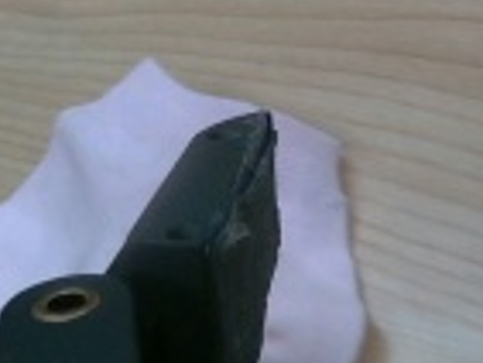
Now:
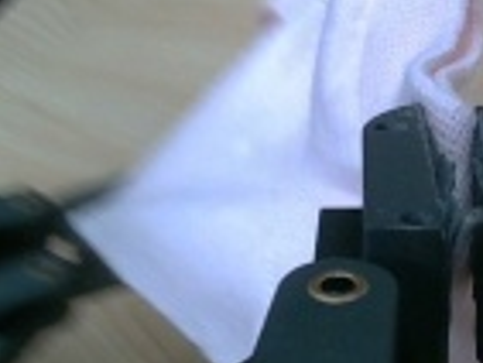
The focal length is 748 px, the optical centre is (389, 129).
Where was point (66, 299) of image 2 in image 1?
moved
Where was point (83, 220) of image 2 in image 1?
moved
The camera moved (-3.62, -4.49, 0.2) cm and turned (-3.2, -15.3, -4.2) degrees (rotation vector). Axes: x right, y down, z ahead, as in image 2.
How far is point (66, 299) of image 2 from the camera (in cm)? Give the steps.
Same point in image 1: it moved, so can't triangulate
Estimated depth ≈ 17.7 cm
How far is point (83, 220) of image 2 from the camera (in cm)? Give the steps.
Same point in image 1: it moved, so can't triangulate
Estimated depth ≈ 18.5 cm
